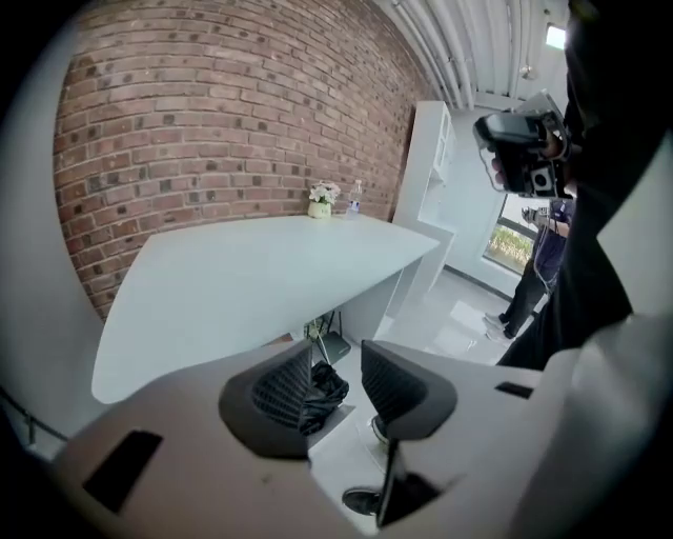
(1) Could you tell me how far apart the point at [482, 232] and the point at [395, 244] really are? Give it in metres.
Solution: 2.588 metres.
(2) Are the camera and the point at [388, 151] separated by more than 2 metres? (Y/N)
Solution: N.
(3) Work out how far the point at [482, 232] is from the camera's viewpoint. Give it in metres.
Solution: 2.034 metres.
